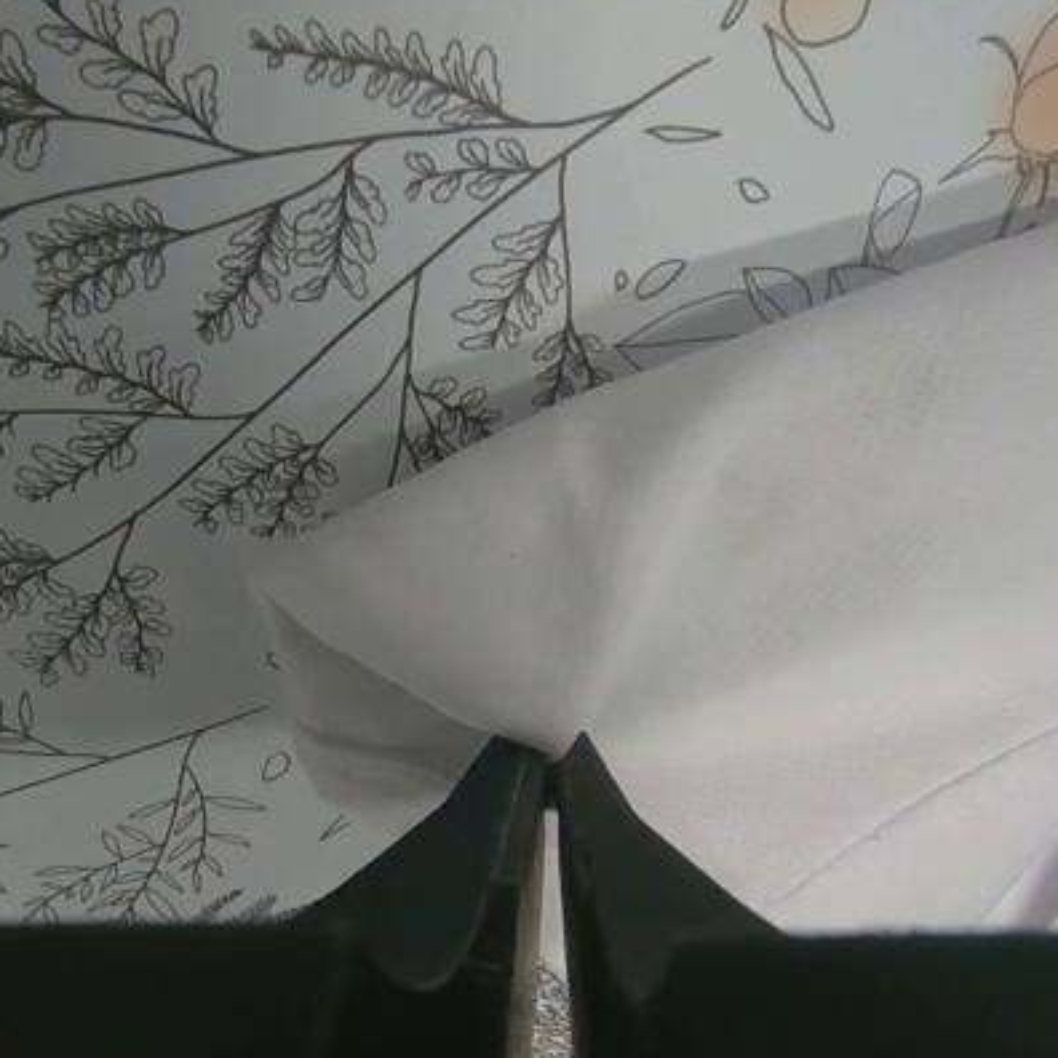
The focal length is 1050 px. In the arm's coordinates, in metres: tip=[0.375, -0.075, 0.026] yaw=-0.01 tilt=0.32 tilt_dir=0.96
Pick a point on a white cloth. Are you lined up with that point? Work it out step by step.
White cloth: pixel (981, 594)
Where the gripper would land: (531, 695)
Gap right in the picture ≈ 0.063 m
Gap up in the picture ≈ 0.019 m
Picture right, in the arm's axes = (cos(yaw), sin(yaw)) = (cos(-0.01), sin(-0.01)) = (1.000, -0.010)
Picture up, in the arm's axes = (-sin(yaw), cos(yaw)) = (0.010, 1.000)
Move = gap right × picture right + gap up × picture up = 0.063 × (1.000, -0.010) + 0.019 × (0.010, 1.000) = (0.063, 0.018) m
New position = tip + move = (0.375, -0.075) + (0.063, 0.018) = (0.438, -0.057) m
Distance to move = √(0.063² + 0.018²) = 0.066 m
Lined up (within 0.02 m)? 0.066 ≥ 0.02, so no
